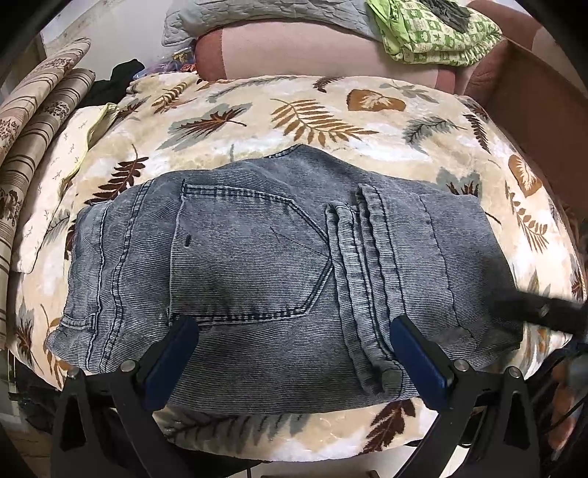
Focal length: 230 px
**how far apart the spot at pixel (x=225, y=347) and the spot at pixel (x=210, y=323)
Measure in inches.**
approximately 0.8 inches

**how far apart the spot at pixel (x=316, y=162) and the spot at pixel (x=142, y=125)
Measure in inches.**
approximately 13.7 inches

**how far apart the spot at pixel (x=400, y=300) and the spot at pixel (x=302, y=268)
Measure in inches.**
approximately 2.9 inches

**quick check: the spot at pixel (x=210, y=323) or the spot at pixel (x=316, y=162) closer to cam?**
the spot at pixel (x=210, y=323)

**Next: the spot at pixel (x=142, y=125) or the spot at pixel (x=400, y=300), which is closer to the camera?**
the spot at pixel (x=400, y=300)

